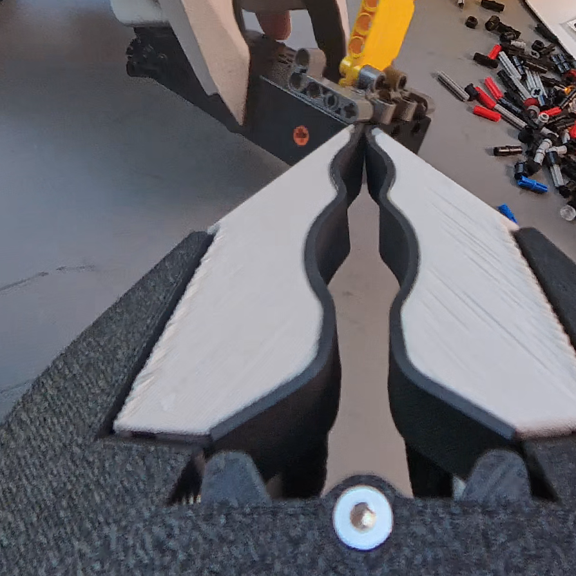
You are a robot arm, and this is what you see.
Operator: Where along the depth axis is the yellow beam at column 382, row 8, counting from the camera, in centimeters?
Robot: 15.5 centimeters
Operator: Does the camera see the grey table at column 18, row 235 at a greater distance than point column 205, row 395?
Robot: yes
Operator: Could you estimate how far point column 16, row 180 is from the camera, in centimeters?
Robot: 23.1 centimeters
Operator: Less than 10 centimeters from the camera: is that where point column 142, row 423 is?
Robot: yes
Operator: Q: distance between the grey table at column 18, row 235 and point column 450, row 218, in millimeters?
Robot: 186 millimeters
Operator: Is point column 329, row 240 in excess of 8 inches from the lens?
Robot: no
